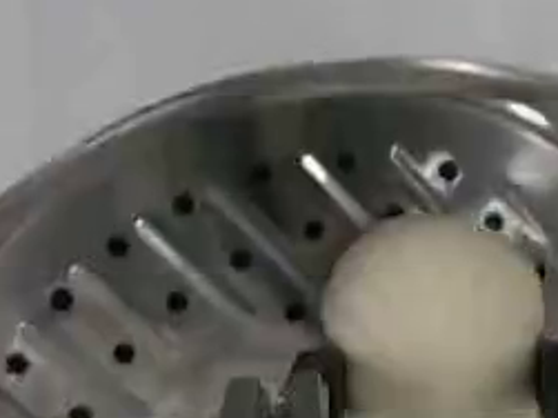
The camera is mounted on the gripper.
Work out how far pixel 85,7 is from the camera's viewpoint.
That's 367 millimeters.
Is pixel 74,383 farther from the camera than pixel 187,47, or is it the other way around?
The more distant is pixel 187,47.
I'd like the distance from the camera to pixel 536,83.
The depth is 164 millimeters.
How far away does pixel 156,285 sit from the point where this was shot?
Close to 234 millimeters.
